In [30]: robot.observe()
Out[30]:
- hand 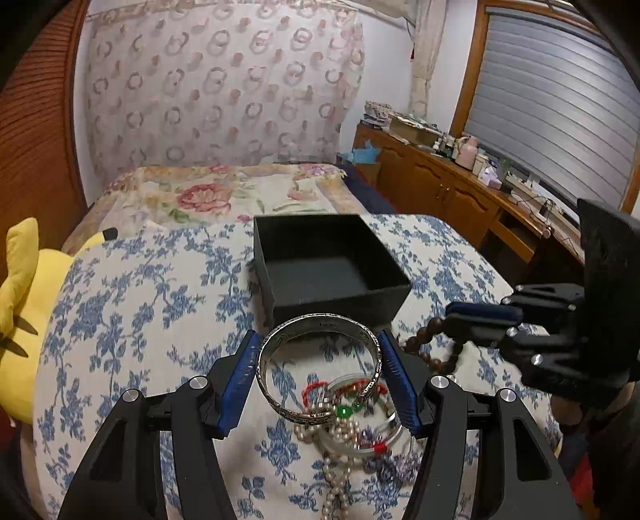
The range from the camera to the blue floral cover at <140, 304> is 21 centimetres.
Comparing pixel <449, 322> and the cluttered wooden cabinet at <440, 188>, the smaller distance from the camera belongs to pixel <449, 322>.
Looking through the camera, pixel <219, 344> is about 20 centimetres away.
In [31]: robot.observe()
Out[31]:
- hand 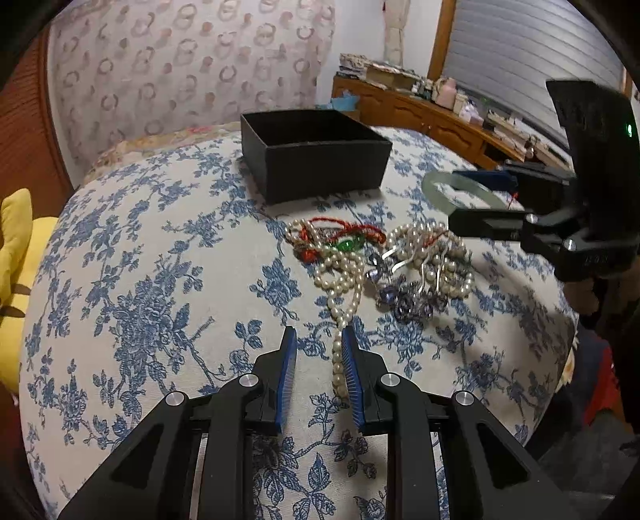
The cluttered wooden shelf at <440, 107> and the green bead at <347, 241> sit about 171 centimetres from each other.
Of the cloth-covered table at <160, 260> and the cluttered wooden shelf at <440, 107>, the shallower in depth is the cloth-covered table.
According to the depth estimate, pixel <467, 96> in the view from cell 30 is 131 centimetres from the camera.
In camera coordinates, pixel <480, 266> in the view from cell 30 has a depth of 38 centimetres.
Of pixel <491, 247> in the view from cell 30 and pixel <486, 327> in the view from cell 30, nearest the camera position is pixel <486, 327> in the view from cell 30.
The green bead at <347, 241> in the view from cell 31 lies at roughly 19 centimetres from the camera.
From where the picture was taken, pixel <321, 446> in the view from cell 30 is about 15 centimetres away.
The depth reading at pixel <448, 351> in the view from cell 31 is 14 centimetres.
